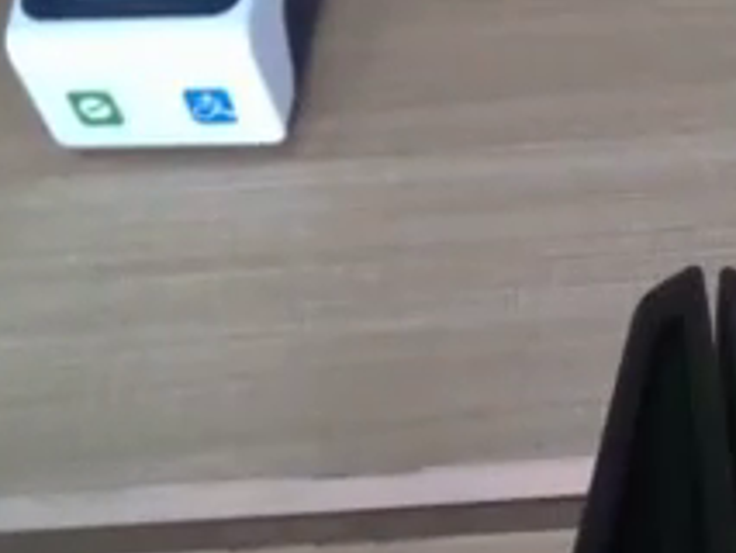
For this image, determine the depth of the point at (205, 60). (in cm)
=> Estimated at 42.5cm.
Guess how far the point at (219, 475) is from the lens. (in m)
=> Estimated at 0.382m.
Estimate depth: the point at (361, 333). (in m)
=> It's roughly 0.398m from the lens.
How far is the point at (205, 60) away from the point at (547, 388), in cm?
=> Looks like 16.9cm.
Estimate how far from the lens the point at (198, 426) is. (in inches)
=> Roughly 15.4in from the viewpoint.
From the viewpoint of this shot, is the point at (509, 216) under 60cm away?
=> yes
